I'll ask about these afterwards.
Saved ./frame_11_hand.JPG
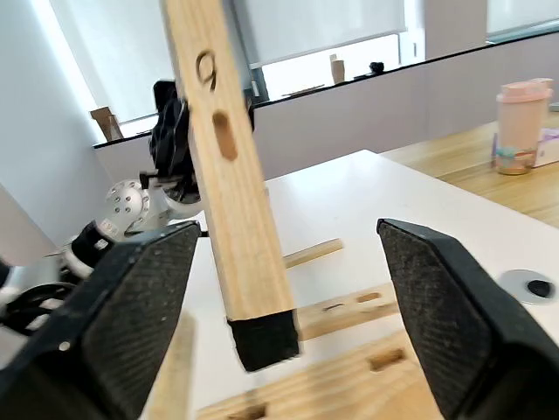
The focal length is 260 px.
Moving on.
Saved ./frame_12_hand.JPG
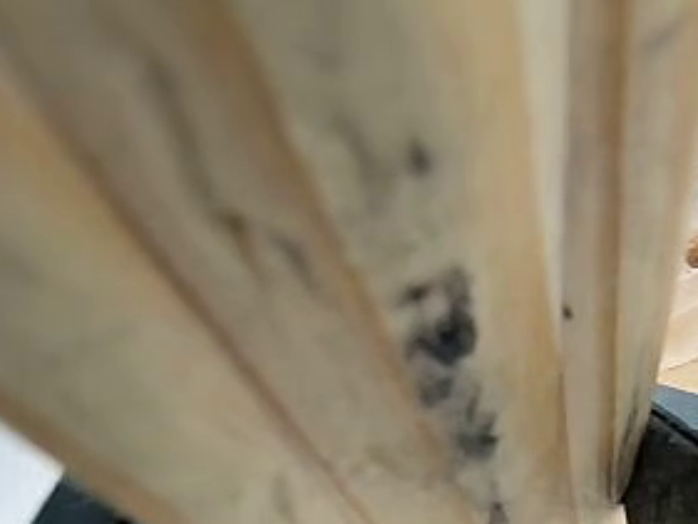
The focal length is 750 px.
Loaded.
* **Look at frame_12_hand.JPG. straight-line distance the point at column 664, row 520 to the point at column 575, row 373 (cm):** 2.3
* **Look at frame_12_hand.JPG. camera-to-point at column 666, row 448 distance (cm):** 7.0
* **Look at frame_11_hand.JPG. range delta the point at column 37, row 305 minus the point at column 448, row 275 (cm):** 23.3
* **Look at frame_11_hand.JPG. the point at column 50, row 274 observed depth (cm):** 31.0
